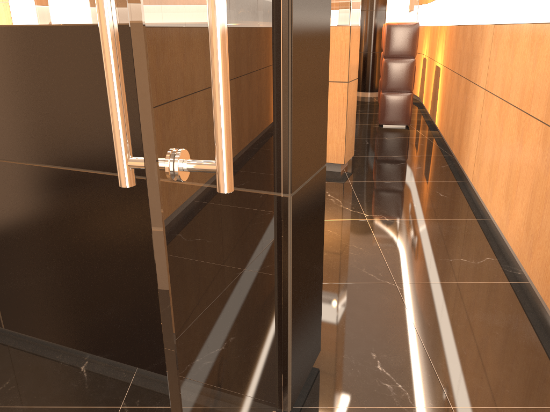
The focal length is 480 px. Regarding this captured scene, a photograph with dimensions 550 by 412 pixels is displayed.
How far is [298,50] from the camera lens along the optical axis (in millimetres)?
1415

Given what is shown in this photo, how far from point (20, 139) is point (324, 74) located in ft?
3.98

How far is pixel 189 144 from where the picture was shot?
709 mm

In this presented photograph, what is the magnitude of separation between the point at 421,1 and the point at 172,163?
33.3 feet

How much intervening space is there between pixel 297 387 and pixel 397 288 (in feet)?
3.70

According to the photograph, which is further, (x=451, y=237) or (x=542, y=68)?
(x=451, y=237)

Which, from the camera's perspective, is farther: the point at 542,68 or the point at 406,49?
the point at 406,49

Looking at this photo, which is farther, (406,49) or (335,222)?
(406,49)

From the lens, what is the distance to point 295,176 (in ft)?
5.03

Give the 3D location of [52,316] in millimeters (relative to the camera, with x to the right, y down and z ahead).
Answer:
(-1013, 506, 2174)

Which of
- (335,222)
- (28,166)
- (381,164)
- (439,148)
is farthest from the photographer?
(439,148)

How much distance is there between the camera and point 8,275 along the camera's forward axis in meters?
2.20

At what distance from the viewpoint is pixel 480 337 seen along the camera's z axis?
7.69ft

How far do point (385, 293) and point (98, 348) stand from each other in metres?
1.56

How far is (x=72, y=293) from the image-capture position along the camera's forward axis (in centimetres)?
207

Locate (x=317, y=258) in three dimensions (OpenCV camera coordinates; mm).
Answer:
(169, 210, 1908)

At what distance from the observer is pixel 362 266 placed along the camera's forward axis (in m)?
3.05

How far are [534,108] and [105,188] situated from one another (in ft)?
7.94

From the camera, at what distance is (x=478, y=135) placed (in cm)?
417

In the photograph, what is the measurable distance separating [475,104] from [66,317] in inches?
152

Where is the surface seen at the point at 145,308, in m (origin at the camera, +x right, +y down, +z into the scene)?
(-0.53, 0.41, 1.93)

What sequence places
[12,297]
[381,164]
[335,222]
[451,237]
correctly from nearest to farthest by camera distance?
[12,297]
[451,237]
[335,222]
[381,164]

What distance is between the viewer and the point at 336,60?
4.63 m
